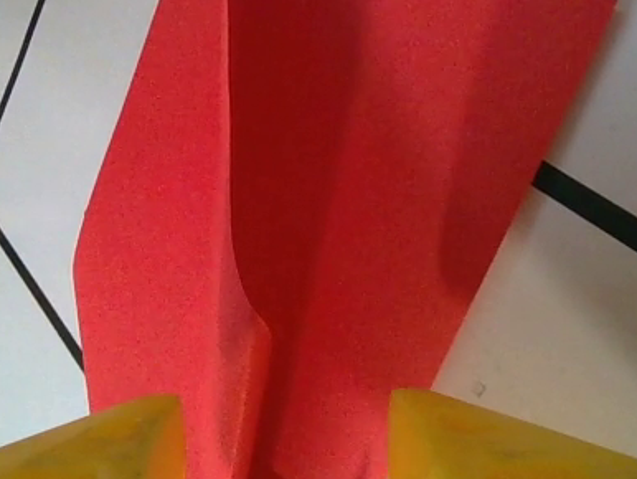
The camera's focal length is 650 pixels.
To center the red paper near column 344, row 111 on the tool axis, the gripper moves 1.1 centimeters right and 3.2 centimeters up.
In the pointing direction, the distance still to close between the jaws and the red paper near column 344, row 111 is 4.2 centimeters.
